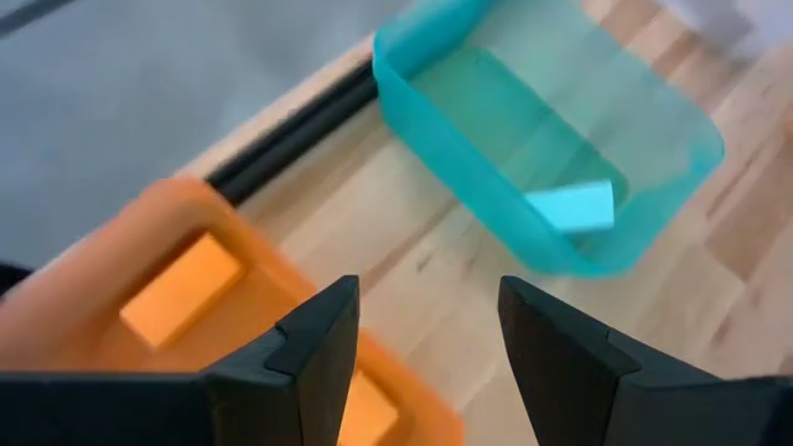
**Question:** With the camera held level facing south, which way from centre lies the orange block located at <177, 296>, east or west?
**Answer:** east

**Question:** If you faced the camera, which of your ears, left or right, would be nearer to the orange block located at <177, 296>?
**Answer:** right

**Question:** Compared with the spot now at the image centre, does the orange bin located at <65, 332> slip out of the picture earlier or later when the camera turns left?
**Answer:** later

